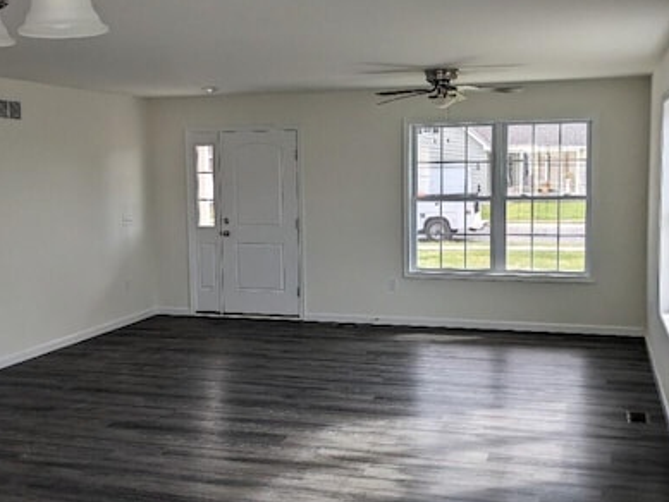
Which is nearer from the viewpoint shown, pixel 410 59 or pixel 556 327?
pixel 410 59

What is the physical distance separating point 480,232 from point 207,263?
114 inches

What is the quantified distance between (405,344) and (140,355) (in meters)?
2.30

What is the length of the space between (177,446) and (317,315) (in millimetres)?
4018

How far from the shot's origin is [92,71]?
248 inches

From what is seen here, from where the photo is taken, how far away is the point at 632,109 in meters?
7.54

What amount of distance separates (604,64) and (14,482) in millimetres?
5050

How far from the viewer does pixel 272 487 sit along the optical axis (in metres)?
4.08

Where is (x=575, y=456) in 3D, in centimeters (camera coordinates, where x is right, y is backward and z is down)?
(127, -450, 109)

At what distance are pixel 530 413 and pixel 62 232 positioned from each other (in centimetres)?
433

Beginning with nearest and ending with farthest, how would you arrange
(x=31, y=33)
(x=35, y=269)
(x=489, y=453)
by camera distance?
(x=31, y=33) → (x=489, y=453) → (x=35, y=269)

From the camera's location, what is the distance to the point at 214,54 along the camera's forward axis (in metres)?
5.51

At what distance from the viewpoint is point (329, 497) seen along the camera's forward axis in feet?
12.9

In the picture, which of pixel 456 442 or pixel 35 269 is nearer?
pixel 456 442

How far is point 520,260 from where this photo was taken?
8.06m

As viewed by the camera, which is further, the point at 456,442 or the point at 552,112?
the point at 552,112

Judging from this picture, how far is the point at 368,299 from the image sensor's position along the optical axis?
844cm

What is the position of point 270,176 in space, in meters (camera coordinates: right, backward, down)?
(-0.66, -8.61, -0.77)

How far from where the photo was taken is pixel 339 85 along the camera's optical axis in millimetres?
7590

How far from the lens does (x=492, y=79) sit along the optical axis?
7332 millimetres

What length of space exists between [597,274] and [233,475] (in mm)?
4654

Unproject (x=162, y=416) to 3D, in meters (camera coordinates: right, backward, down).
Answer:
(-1.10, -5.29, 1.06)

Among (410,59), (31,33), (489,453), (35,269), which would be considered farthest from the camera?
(35,269)
